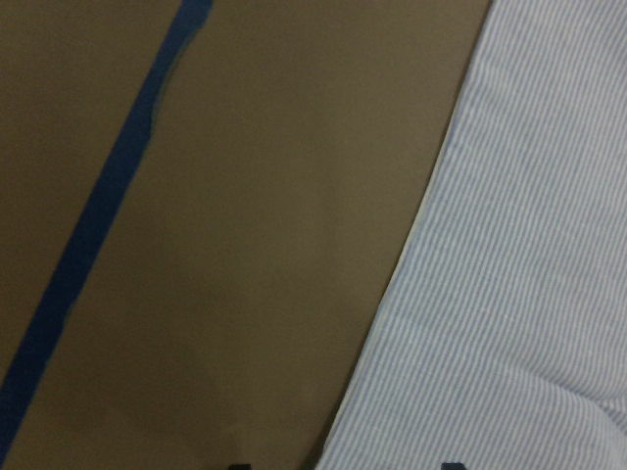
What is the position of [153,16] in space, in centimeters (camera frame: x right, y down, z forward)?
(-5.6, -7.7, 15.8)

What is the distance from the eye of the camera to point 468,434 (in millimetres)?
170

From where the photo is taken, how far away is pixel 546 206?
0.185 meters

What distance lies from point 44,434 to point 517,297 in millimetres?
173

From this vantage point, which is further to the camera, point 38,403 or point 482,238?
point 482,238

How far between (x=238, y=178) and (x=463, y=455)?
5.17 inches

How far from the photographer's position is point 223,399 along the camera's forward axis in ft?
0.507

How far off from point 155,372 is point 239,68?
0.358 feet

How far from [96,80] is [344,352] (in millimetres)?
127

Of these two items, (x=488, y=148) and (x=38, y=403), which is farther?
(x=488, y=148)

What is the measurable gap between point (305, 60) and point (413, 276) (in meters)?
0.090

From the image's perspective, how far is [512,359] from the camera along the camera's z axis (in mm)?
177

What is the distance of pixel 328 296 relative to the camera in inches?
6.48

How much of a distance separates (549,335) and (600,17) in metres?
0.139

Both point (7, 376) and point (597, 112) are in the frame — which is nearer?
point (7, 376)

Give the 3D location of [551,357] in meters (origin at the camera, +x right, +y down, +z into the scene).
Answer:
(0.093, 0.047, 0.179)

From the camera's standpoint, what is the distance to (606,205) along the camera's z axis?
19.1 centimetres

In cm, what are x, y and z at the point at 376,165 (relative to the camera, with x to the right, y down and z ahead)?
(2.4, -2.7, 17.1)

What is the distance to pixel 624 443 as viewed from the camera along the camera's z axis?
0.183 m

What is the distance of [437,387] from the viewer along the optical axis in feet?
0.556

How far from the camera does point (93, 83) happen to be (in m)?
0.152
